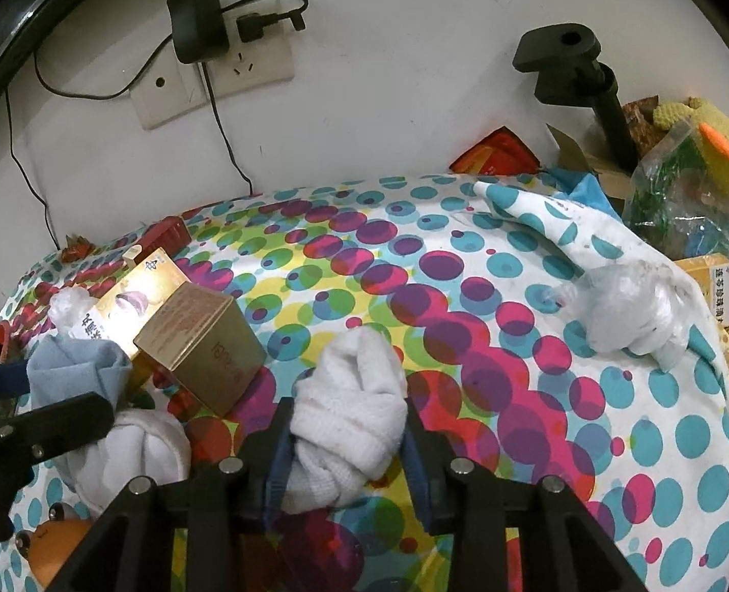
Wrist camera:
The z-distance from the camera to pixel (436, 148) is 0.276 m.
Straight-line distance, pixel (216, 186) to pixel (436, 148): 0.232 m.
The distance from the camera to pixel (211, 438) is 0.126 m.
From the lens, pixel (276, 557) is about 0.086 m away.
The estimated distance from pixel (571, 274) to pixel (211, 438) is 0.232 m.
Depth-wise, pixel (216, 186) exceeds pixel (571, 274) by 0.126 m.
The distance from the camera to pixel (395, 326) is 0.162 m.
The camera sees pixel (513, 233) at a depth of 0.208 m.
